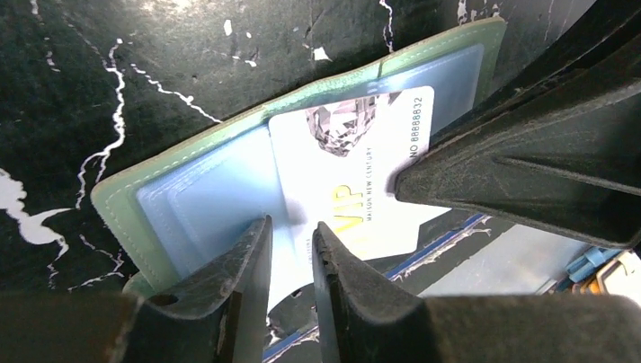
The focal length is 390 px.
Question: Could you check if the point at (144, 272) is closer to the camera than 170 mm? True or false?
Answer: True.

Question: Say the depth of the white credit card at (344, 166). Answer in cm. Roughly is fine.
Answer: 15

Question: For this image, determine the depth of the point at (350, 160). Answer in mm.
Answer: 145

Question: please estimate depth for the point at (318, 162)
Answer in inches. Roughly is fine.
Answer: 6

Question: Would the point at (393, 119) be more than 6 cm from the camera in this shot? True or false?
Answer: True.

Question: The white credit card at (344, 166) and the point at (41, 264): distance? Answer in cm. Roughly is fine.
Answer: 10

